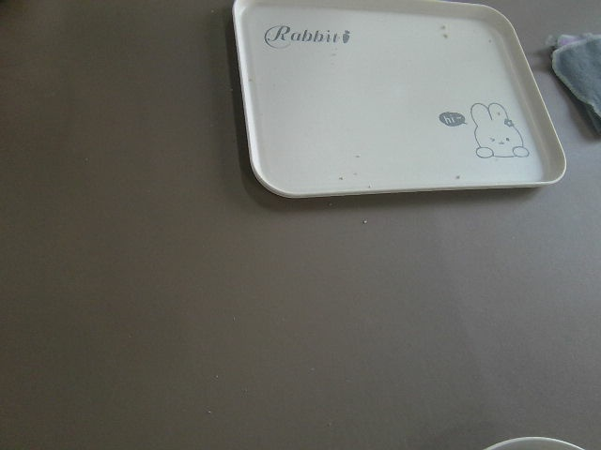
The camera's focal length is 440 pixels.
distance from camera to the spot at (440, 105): 42.6 centimetres
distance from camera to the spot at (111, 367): 28.3 centimetres
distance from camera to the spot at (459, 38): 46.6 centimetres
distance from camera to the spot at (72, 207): 31.5 centimetres
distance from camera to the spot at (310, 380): 30.7 centimetres
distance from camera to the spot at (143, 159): 34.0 centimetres
